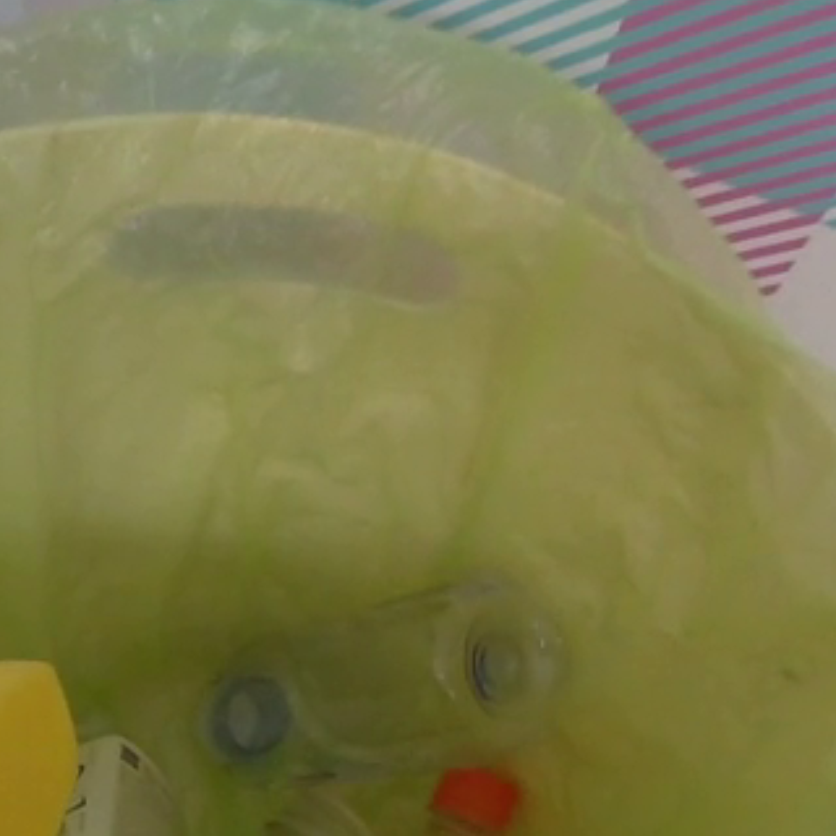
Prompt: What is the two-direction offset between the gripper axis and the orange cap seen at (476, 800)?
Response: 34 millimetres left, 262 millimetres down.

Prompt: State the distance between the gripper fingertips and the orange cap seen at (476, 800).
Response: ~334 millimetres.

